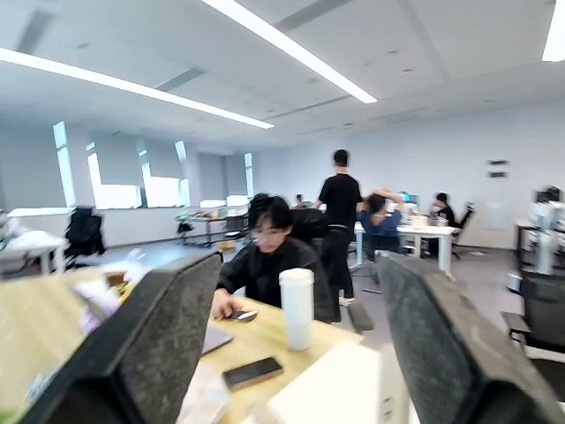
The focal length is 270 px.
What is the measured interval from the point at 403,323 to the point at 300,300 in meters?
0.622

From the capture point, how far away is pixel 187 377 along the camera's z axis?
0.245ft

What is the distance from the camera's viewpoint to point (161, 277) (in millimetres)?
69

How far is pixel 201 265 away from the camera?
0.278ft

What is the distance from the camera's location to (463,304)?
0.061 meters

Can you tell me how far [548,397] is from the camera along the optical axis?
0.140 feet

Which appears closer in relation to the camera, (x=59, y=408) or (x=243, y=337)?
(x=59, y=408)

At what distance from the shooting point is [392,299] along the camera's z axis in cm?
8.1

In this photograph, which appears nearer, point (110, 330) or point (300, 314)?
point (110, 330)

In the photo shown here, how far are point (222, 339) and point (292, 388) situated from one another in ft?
0.898

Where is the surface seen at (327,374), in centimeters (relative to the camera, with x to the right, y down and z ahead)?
(8.2, 32.0, 60.7)

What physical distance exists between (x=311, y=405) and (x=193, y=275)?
55.2 centimetres

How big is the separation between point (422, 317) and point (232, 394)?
60.2 centimetres

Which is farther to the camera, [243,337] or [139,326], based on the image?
[243,337]

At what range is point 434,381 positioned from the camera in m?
0.060

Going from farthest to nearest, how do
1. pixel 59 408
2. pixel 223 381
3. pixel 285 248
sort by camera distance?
1. pixel 285 248
2. pixel 223 381
3. pixel 59 408

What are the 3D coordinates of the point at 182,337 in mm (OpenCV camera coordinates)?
(-29, 28, 71)

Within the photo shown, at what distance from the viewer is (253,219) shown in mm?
1028

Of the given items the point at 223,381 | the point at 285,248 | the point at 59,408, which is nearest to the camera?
the point at 59,408

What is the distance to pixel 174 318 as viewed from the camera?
68 mm

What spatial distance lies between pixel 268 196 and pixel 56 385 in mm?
1006

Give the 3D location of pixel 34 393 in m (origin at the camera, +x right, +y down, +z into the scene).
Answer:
(-0.515, 0.323, 0.525)
